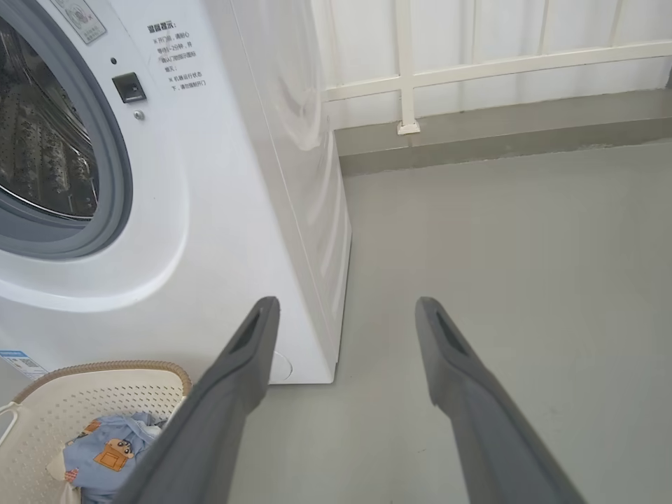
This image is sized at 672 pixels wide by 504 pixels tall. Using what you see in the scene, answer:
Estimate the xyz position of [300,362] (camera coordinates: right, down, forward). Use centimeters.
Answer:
(-5.0, 15.6, 49.1)

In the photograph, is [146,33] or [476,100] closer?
[146,33]

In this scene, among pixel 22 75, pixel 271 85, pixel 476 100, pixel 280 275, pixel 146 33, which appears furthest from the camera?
pixel 476 100

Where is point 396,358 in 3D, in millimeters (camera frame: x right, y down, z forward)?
(96, 168, 549)

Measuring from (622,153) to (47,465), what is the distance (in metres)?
1.33

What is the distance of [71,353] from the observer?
0.54 m

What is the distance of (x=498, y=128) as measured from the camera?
3.118ft

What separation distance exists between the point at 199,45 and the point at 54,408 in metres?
0.56

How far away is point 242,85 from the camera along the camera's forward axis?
0.28 m

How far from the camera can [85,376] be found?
0.49m

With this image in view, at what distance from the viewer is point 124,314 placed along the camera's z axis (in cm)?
45.6

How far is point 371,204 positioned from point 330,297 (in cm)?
43.1

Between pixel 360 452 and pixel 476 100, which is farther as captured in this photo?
pixel 476 100

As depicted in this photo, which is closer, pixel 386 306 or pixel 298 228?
pixel 298 228

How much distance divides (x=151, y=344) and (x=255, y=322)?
1.607 feet

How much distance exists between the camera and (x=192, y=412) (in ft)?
0.22

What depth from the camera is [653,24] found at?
85.6 centimetres

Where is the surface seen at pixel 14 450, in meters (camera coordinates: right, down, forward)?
(-0.438, 0.271, 0.447)

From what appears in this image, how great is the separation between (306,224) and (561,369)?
0.41 meters

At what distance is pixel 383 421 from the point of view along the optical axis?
479mm

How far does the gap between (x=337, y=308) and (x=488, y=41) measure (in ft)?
2.75

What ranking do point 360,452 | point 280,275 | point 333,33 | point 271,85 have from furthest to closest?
point 333,33 → point 360,452 → point 280,275 → point 271,85

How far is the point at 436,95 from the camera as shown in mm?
1027
